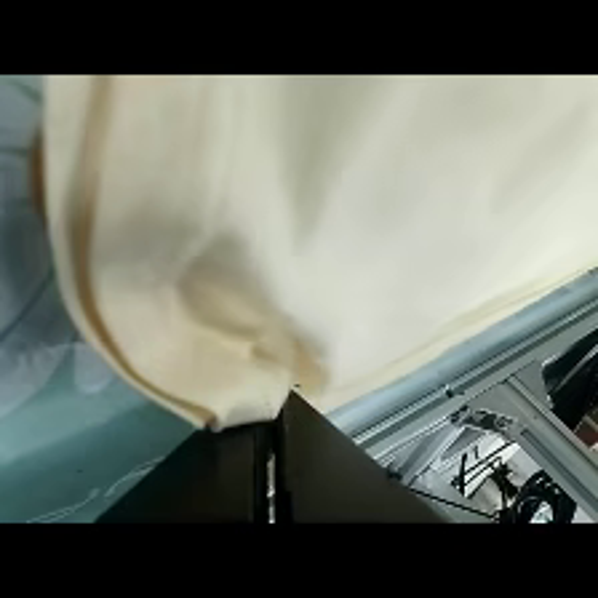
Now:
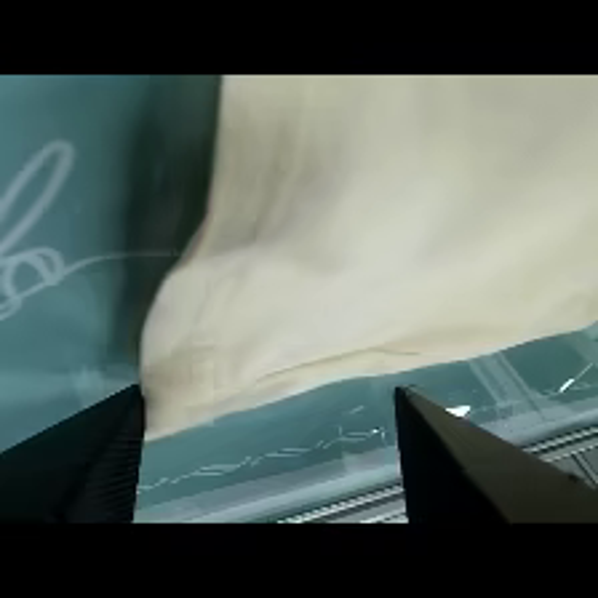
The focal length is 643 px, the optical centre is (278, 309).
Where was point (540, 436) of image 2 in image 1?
[452, 371]
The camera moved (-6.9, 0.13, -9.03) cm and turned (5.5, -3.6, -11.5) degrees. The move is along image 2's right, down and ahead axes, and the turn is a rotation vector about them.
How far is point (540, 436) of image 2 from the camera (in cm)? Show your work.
Match in image 1: (452, 371)
Lens distortion: small
With the camera's turn undone = (452, 371) rotated by (-5.5, 3.6, 11.5) degrees = (476, 474)
Shift in x = 476 − 540 = -64 px
Pixels from centre = 476 − 278 = 198 px
Depth = (focal length × move right − pixels from centre × move ahead) / shift = (643 × (-6.9) − 198 × (-9.03)) / (-64) = (-4436.7 − (-1787.94)) / (-64) = -2648.76 / (-64) = 41.4 cm
